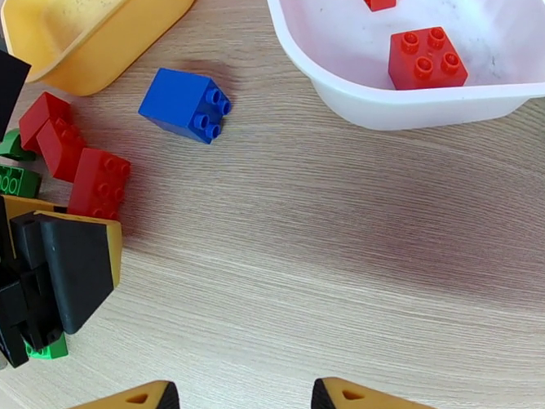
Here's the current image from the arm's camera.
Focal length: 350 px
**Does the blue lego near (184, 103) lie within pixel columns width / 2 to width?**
no

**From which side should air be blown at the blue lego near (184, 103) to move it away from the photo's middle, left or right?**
right

